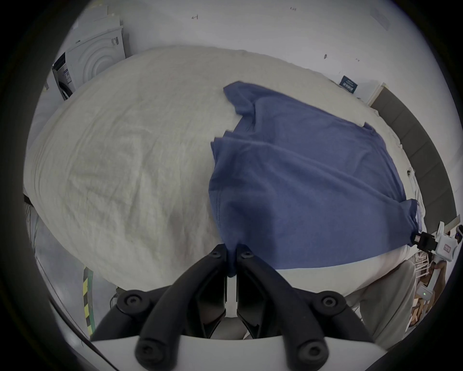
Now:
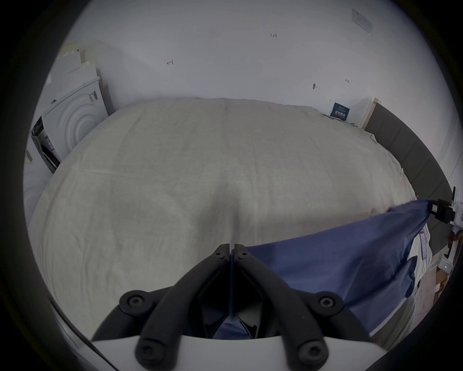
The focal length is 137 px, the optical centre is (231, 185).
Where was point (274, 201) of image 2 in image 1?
[282, 91]
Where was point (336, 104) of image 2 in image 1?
[345, 77]
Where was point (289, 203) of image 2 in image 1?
[294, 95]
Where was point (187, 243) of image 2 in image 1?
[209, 92]
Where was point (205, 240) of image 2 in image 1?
[224, 92]
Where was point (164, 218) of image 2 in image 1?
[190, 83]
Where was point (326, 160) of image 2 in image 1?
[327, 95]
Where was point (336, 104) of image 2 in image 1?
[344, 77]
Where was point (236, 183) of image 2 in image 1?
[251, 77]
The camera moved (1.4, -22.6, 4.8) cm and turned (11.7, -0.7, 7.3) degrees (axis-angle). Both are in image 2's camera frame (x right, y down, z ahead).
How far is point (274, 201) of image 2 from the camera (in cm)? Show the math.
In image 1: (282, 91)
Lens distortion: too large to triangulate
Estimated depth ≈ 27.5 cm
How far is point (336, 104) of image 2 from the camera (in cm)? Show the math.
In image 1: (344, 77)
Lens distortion: too large to triangulate
Estimated depth ≈ 72.8 cm
